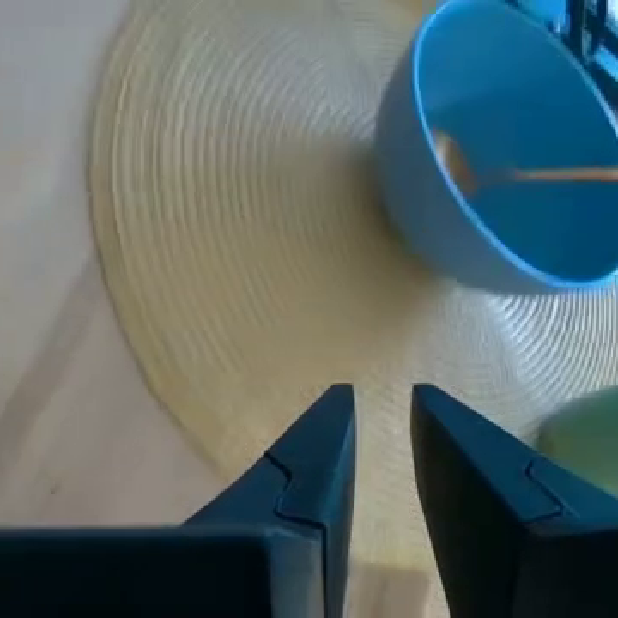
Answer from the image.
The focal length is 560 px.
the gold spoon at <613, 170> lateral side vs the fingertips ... right
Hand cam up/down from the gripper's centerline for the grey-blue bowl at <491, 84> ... up
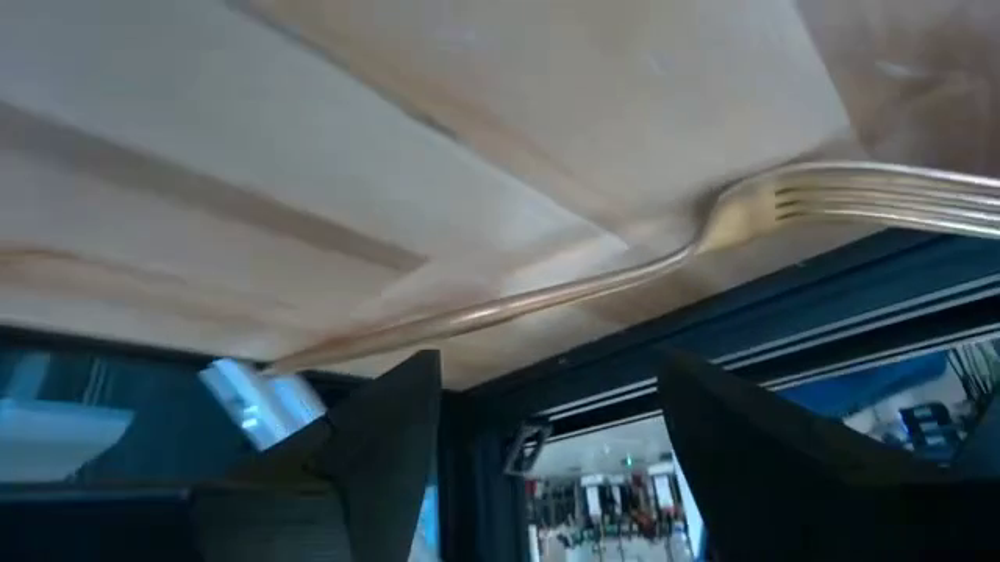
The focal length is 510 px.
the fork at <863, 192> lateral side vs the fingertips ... right
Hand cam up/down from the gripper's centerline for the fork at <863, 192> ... up
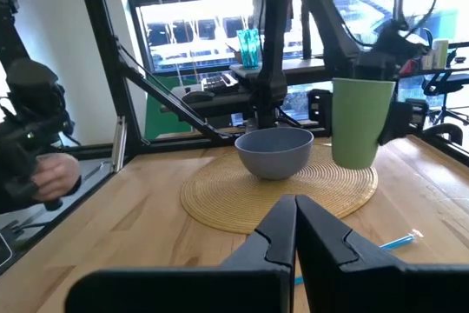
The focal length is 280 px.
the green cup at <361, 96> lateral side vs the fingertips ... right
